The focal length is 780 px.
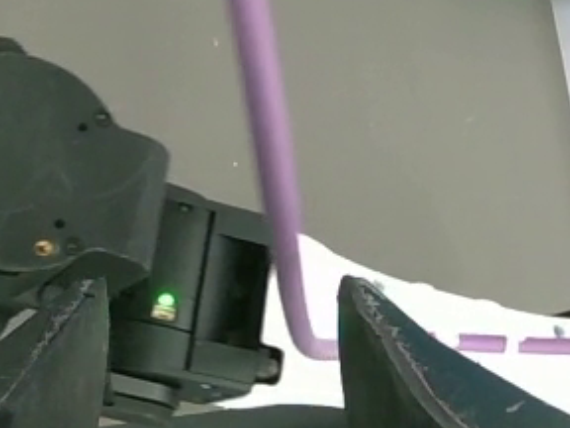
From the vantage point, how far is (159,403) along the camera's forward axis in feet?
0.888

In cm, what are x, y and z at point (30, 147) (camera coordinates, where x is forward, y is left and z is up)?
(18.9, 6.4, 1.7)

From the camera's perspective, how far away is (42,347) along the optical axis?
10.2 cm

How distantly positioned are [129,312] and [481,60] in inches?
27.95

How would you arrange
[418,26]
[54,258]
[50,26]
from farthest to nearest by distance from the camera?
[418,26] > [50,26] > [54,258]

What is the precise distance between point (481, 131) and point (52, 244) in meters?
0.729

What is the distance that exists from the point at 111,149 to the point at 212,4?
19.37 inches

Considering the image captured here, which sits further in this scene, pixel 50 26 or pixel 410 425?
pixel 50 26

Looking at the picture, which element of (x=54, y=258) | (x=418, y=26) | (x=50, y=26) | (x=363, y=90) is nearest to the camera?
(x=54, y=258)

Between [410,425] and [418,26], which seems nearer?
[410,425]

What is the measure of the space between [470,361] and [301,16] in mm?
653

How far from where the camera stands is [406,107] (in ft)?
2.592

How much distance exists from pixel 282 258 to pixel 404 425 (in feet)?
0.588

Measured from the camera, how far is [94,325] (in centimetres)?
13.0

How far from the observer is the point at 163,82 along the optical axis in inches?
24.22

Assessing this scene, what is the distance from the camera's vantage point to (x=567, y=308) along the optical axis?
88.7 cm

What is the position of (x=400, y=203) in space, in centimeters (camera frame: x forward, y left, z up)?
(75.6, -11.0, 1.1)

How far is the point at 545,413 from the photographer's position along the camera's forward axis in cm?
8.7

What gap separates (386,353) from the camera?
0.348ft

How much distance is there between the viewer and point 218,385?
0.880 ft

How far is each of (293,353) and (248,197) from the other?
0.370 m

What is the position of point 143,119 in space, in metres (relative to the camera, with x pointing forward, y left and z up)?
(0.596, 0.111, 0.073)

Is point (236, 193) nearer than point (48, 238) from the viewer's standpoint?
No
